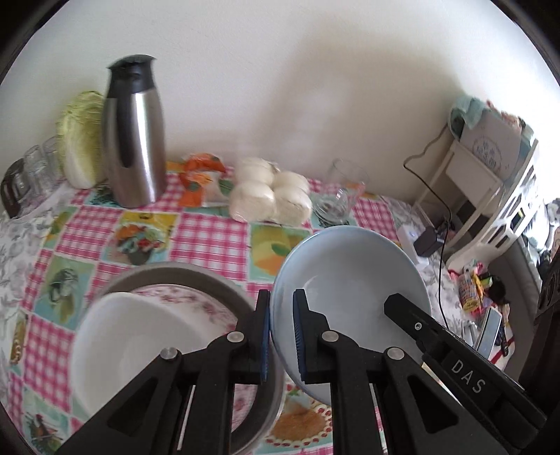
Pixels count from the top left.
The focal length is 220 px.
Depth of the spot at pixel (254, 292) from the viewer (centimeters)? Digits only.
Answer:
30.2
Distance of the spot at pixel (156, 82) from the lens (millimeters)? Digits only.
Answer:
320
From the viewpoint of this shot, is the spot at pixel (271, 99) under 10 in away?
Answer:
No
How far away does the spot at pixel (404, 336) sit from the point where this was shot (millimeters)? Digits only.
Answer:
127
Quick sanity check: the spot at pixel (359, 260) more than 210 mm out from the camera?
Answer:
No
